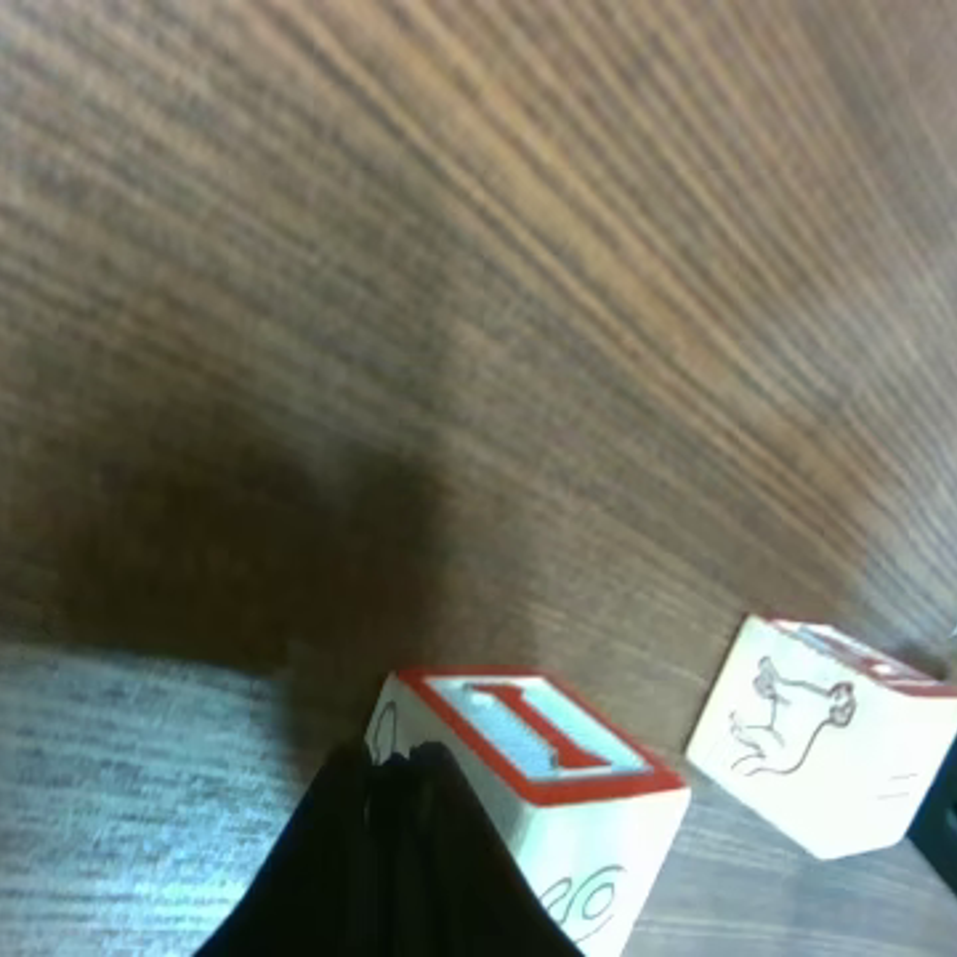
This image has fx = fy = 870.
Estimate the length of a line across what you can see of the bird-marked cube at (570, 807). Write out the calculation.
Actual size ≈ 3.8 cm
Edges: (423, 671), (653, 884)
Size in pixels = √((653 − 423)² + (884 − 671)²) = 313 px
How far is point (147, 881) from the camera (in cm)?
10.3
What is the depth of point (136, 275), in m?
0.079
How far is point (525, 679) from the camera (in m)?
0.121
